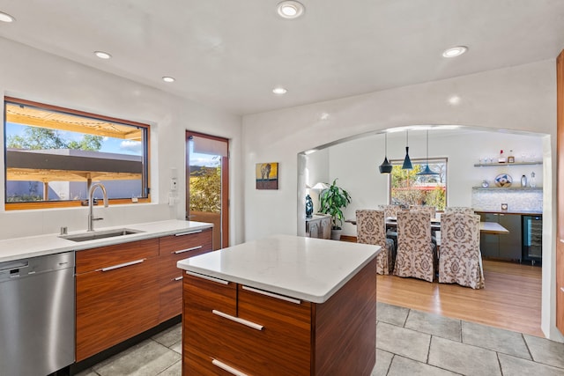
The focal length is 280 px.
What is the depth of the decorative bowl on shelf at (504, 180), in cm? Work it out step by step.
Opposite edges: (494, 180), (512, 180)
Physical size ≈ 35.1 cm
Size in pixels = 512 - 494 = 18 px
Depth = focal length × physical size / size in pixels = 280 × 35.1 / 18 = 546.0 cm
